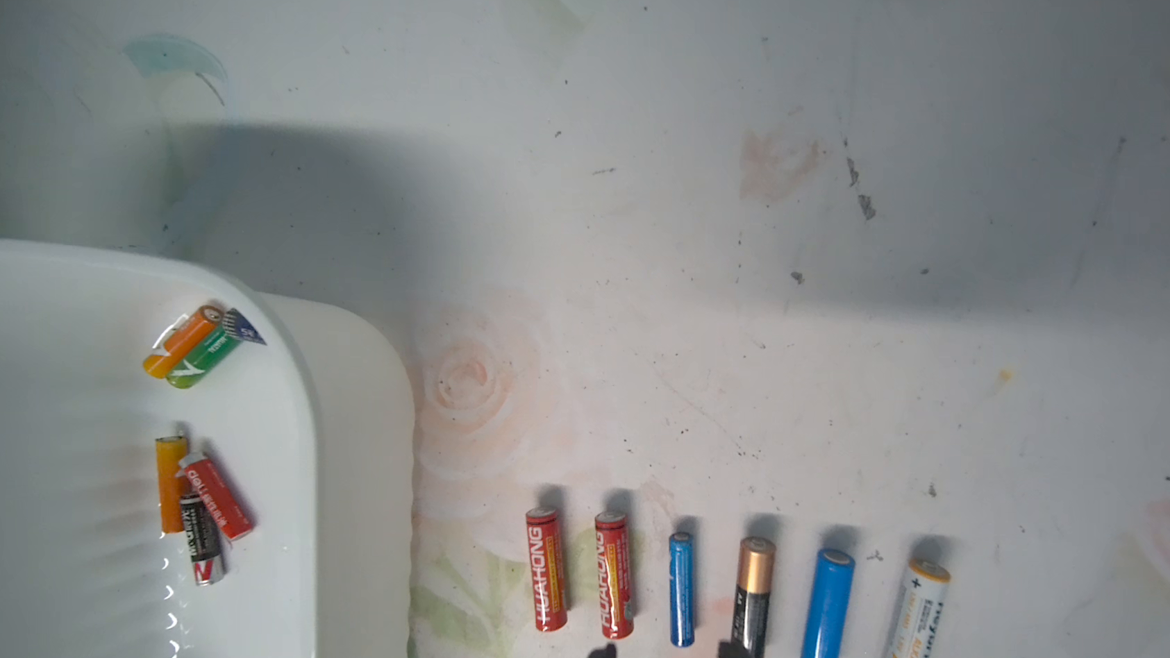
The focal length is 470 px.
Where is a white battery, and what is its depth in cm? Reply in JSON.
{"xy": [925, 581], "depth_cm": 16.9}
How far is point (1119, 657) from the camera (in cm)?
17.5
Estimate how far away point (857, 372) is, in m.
0.178
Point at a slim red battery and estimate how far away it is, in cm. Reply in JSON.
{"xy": [198, 468], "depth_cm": 22.1}
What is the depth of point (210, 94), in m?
0.210
